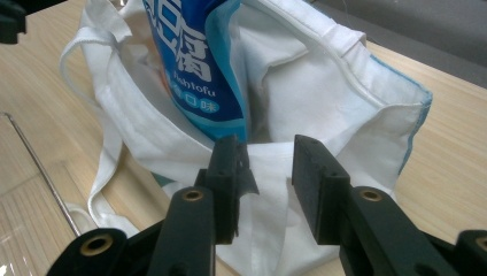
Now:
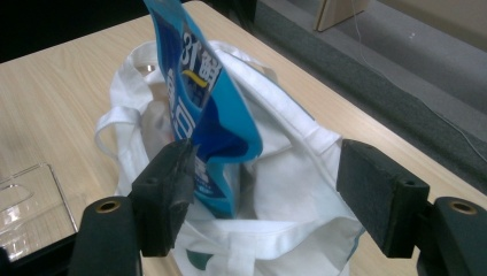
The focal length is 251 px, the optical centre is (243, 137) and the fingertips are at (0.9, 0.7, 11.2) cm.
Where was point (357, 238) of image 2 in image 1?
[412, 137]
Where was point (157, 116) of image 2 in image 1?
[141, 56]
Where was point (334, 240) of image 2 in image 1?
[378, 149]
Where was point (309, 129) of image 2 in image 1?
[326, 27]
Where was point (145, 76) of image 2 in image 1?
[119, 10]
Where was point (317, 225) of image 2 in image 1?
[351, 134]
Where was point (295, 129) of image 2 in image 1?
[309, 28]
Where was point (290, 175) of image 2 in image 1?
[310, 86]
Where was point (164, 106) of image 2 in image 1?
[148, 48]
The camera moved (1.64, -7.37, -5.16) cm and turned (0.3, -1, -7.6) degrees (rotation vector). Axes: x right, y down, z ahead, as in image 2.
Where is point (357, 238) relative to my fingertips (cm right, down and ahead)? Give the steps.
Same point in image 1: (412, 137)
Lens distortion: small
Without the rotation = (412, 137) rotated by (-0.3, 1, 7.6) degrees = (417, 161)
Parallax in y = 161 - 238 = -77 px
Pixels from centre = 161 - 137 = 24 px
Depth = (focal length × move down - pixels from centre × move ahead) / parallax = (251 × (-7.37) - 24 × (-5.16)) / (-77) = (-1849.87 - (-123.84)) / (-77) = -1726.03 / (-77) = 22.4 cm
Right of the camera ≈ 10.4 cm
Down from the camera ≈ 9.1 cm
From the fingertips = (right, down, depth) - fingertips = (10.4, 9.1, 22.4) - (0.9, 0.7, 11.2) = (9.5, 8.4, 11.2) cm
Would closing now pinch that exact spot? no
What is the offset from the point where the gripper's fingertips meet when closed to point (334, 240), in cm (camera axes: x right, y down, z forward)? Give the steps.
Same point in image 1: (378, 149)
Lens distortion: small
Without the rotation = (378, 149) rotated by (-0.3, 1, 7.6) degrees = (381, 169)
Parallax in y = 169 - 240 = -71 px
Pixels from centre = 169 - 137 = 32 px
Depth = (focal length × move down - pixels from centre × move ahead) / parallax = (251 × (-7.37) - 32 × (-5.16)) / (-71) = (-1849.87 - (-165.12)) / (-71) = -1684.75 / (-71) = 23.7 cm
Right of the camera = (x - centre x) × depth / focal length = (334 - 243) × 23.7 / 251 = 8.6 cm
Down from the camera = (y - centre y) × depth / focal length = (240 - 137) × 23.7 / 251 = 9.7 cm
From the fingertips = (right, down, depth) - fingertips = (8.6, 9.7, 23.7) - (0.9, 0.7, 11.2) = (7.7, 9.0, 12.5) cm
Would closing now pinch that exact spot? no
